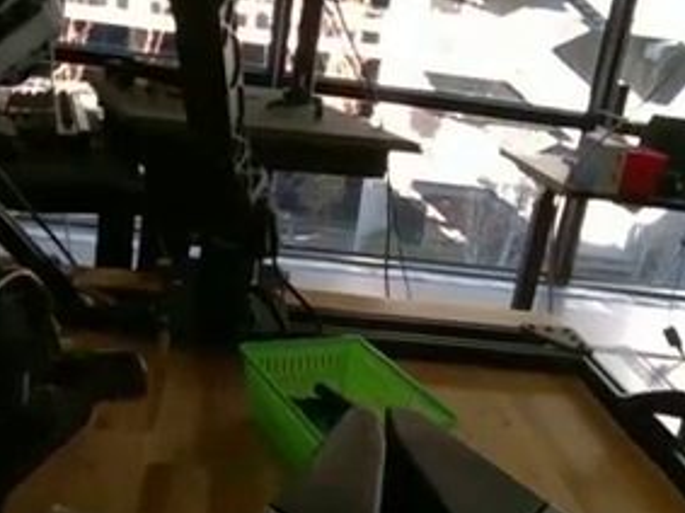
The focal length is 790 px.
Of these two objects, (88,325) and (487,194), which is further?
(487,194)

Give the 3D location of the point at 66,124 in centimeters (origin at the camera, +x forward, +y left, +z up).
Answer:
(117.6, 41.7, 19.8)

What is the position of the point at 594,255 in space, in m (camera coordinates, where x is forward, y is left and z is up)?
(3.703, -1.175, 0.002)

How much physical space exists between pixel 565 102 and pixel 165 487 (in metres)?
3.433

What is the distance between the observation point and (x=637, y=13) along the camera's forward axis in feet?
11.739

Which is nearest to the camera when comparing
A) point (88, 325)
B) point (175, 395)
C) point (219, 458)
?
point (219, 458)

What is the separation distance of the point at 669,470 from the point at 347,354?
0.275 metres

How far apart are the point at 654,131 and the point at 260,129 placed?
1.821 m

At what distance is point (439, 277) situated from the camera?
3.675m

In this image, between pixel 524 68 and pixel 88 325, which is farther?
pixel 524 68

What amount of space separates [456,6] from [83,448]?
3.278 m

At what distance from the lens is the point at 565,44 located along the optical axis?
3579mm

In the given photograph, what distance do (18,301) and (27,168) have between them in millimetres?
779

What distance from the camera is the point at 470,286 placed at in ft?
11.906

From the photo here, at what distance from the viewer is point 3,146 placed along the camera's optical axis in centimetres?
105.4

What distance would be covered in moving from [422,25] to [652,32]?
3.441 ft

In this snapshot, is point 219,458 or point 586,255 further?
point 586,255

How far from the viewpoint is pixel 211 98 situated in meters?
0.624

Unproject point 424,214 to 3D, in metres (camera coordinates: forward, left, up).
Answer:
(3.631, -0.375, 0.191)

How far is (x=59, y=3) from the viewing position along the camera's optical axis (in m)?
0.363

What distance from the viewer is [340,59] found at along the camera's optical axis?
3.497m

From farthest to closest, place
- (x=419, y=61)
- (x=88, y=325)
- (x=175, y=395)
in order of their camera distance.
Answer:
(x=419, y=61) → (x=88, y=325) → (x=175, y=395)

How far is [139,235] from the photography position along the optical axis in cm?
106.6
